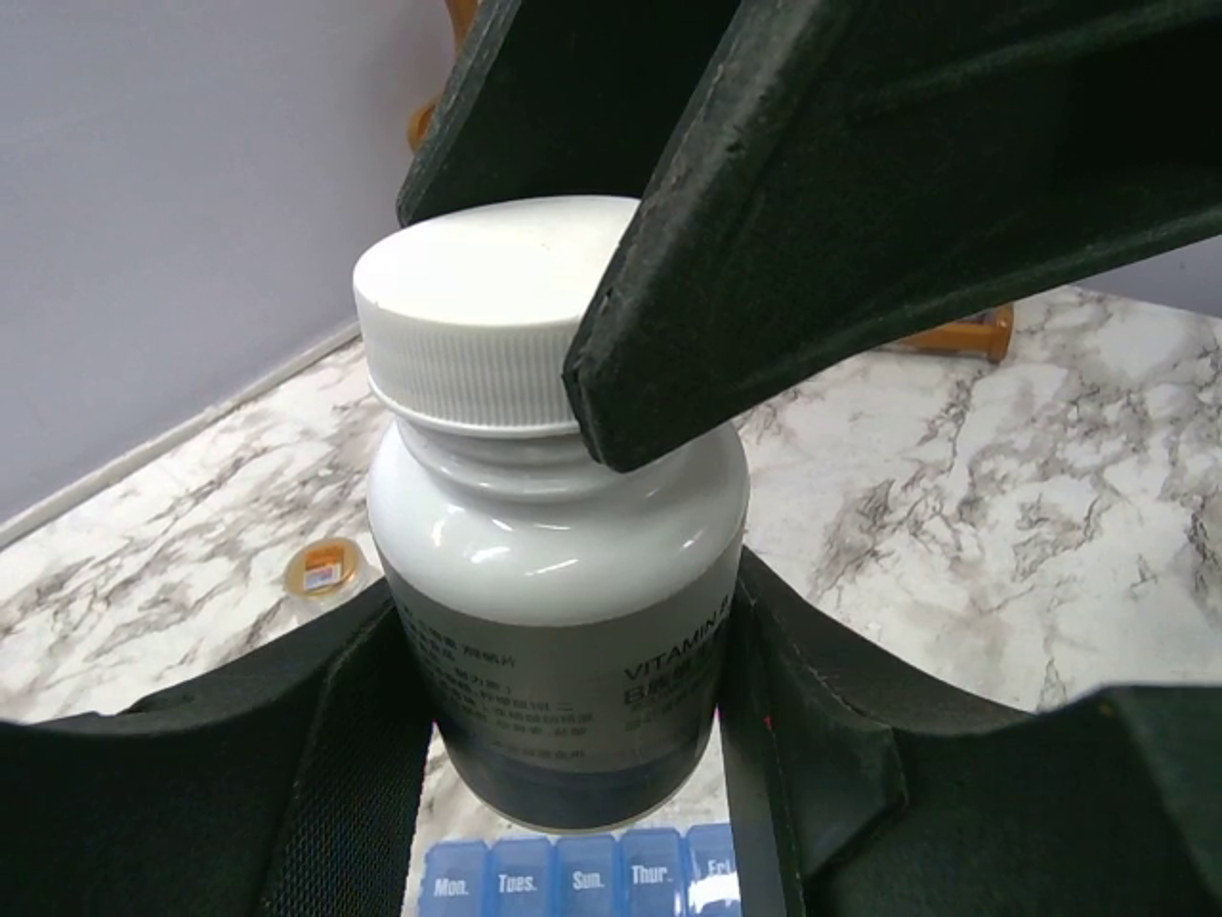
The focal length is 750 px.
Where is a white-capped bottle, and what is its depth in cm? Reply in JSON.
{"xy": [562, 587], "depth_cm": 8.2}
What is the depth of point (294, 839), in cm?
7.3
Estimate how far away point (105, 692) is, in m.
0.44
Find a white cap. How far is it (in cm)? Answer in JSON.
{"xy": [472, 297], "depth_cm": 7.0}
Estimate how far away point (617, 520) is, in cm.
8.3
